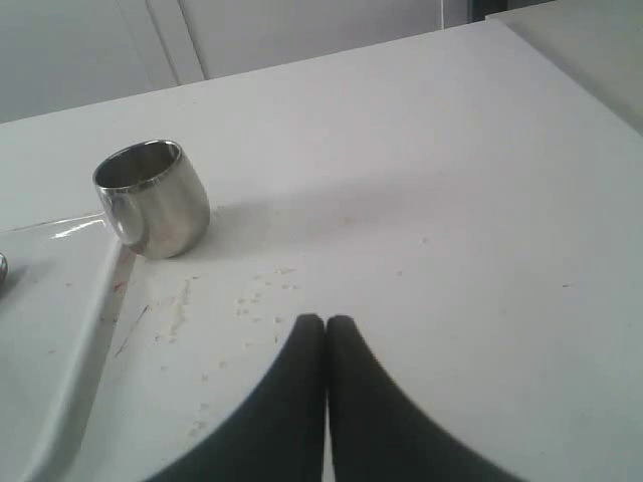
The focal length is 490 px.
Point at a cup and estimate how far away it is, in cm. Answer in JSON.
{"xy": [153, 196], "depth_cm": 37.4}
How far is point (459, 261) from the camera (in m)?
0.359
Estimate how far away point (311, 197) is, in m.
0.455
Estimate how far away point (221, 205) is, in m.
0.470
